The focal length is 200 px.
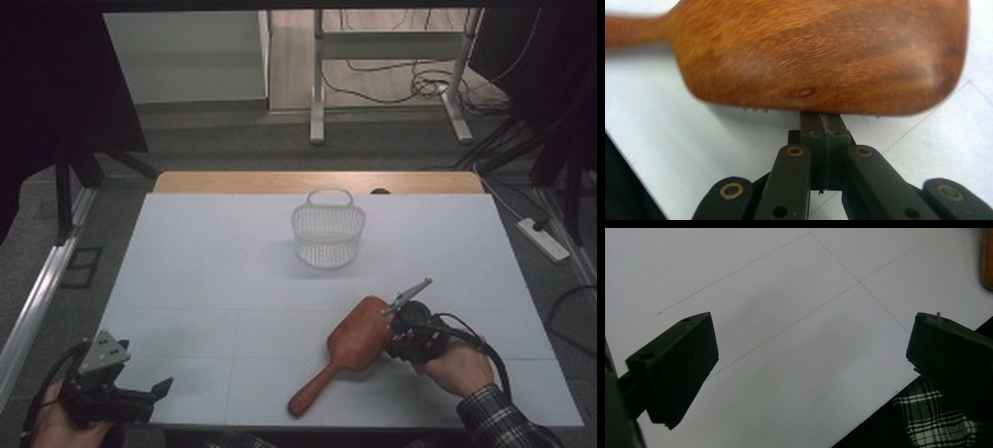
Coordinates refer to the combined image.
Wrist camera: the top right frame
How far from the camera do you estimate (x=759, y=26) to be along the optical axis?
0.07m

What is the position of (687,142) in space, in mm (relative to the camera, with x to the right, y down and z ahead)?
(-75, 22, 133)

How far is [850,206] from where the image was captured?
0.231 ft

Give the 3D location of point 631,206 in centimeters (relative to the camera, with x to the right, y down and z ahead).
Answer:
(-11.7, 6.7, 13.8)

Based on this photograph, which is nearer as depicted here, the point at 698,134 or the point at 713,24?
the point at 713,24

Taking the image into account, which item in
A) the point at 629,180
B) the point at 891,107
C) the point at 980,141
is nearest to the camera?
the point at 891,107

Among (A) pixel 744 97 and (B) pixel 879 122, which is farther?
(B) pixel 879 122

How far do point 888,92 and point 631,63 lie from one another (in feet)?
0.55

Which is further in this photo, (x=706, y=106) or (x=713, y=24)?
(x=706, y=106)

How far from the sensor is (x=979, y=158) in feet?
0.38

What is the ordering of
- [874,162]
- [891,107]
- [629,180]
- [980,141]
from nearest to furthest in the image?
[874,162], [891,107], [980,141], [629,180]

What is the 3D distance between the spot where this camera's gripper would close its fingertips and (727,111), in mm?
60

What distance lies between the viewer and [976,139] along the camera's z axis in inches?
4.60

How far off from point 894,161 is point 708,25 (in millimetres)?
122

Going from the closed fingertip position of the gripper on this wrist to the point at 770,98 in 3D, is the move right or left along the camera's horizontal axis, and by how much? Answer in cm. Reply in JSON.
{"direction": "left", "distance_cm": 2.3}

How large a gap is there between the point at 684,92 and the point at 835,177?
0.12m

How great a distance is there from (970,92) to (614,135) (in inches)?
9.24

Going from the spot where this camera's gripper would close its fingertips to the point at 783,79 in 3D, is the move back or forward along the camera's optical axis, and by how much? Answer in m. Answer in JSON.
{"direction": "back", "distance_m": 0.036}

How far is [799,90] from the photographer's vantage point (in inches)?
3.05

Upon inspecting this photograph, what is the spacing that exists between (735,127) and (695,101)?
0.03 m

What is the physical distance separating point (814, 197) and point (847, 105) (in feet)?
0.24

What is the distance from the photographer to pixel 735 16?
7.4cm

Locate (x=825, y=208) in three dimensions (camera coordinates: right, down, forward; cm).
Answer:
(1.6, 6.1, 12.2)

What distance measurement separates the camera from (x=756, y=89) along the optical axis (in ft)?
0.31

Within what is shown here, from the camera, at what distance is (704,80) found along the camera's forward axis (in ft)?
0.27

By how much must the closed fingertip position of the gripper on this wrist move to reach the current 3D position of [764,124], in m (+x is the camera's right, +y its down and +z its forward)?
(-0.031, 0.003, 0.017)

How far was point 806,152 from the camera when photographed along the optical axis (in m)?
0.07
